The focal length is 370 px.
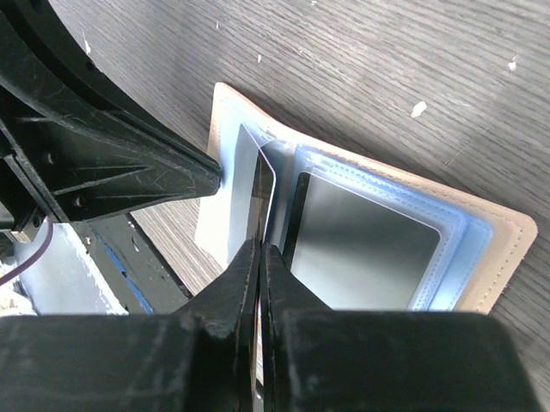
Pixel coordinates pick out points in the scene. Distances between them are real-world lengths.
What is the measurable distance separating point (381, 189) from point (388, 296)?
0.043m

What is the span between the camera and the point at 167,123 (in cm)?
23.9

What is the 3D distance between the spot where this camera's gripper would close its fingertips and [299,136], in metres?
0.051

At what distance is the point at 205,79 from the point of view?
20.3 centimetres

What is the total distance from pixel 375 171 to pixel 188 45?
13.4 cm

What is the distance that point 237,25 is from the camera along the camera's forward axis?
17.8 cm

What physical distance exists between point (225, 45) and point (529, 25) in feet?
0.427

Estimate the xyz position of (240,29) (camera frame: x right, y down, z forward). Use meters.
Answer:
(-0.017, -0.085, 0.178)

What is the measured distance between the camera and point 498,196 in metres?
0.119

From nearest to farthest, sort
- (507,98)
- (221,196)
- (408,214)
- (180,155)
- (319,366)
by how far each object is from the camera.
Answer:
(319,366), (507,98), (408,214), (180,155), (221,196)

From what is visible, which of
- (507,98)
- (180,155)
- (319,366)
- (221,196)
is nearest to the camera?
(319,366)

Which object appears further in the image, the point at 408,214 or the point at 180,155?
the point at 180,155

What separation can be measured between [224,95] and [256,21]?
3.9cm

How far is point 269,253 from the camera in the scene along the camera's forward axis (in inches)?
4.97

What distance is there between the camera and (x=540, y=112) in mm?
107

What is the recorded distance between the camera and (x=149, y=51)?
0.234 m

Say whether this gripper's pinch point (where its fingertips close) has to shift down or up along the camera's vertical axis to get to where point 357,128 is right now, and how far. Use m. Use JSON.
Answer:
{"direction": "up", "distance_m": 0.048}

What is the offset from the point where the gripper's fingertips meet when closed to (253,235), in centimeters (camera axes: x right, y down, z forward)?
(-0.3, -0.4, 1.9)

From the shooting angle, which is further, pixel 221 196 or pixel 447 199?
pixel 221 196

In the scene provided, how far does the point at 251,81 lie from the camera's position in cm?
18.0

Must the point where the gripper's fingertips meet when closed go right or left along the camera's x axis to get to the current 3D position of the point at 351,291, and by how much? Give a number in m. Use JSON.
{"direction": "right", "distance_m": 0.039}

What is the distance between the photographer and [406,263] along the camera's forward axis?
138 mm

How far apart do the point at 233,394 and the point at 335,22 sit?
0.442 feet

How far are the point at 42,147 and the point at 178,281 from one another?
14.8cm

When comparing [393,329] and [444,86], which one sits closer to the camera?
[393,329]

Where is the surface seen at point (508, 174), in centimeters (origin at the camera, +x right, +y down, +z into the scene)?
(7.2, -1.0, 11.6)

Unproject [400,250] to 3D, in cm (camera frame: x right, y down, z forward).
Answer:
(4.6, 1.6, 13.8)
